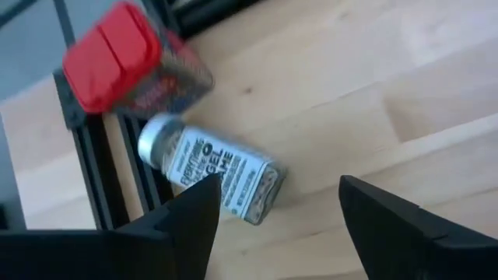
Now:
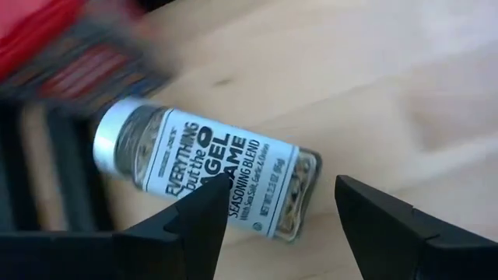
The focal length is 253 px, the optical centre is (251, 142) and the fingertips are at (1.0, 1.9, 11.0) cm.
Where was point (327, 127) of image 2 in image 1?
[323, 126]
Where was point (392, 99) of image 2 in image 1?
[379, 102]
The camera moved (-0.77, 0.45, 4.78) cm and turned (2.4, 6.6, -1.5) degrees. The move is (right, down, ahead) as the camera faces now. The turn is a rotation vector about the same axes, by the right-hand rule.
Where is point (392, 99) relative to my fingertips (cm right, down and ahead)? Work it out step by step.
In image 1: (379, 102)
Lens distortion: small
With the camera's turn undone = (379, 102) rotated by (-2.4, -6.6, 1.5) degrees = (345, 117)
Parallax in x = 345 - 392 = -47 px
Pixels from centre = 345 - 251 = 94 px
Depth = (focal length × move right - pixels from centre × move ahead) / parallax = (253 × (-0.77) - 94 × 4.78) / (-47) = (-194.81 - 449.32) / (-47) = -644.13 / (-47) = 13.7 cm
Right of the camera = (x - centre x) × depth / focal length = (392 - 251) × 13.7 / 253 = 7.6 cm
Down from the camera = (y - centre y) × depth / focal length = (99 - 142) × 13.7 / 253 = -2.3 cm
From the fingertips = (right, down, depth) - fingertips = (7.6, -2.3, 13.7) - (1.0, 1.9, 11.0) = (6.6, -4.2, 2.7) cm
Is that point where the fingertips would close? no
